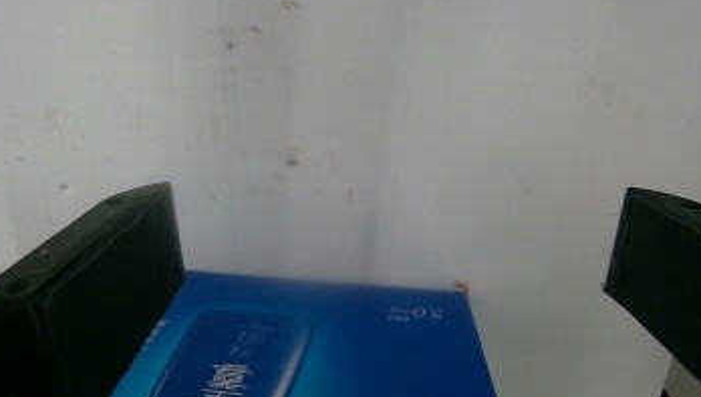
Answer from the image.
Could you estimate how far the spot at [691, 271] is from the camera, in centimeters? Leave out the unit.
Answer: 7.4
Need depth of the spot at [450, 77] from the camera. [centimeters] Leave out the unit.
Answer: 24.3
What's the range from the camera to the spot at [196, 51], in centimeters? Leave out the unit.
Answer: 24.8
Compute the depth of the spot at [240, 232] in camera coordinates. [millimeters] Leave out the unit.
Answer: 284
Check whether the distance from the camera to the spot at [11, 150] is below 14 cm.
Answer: No
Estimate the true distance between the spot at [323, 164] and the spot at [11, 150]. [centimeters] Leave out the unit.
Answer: 20.3
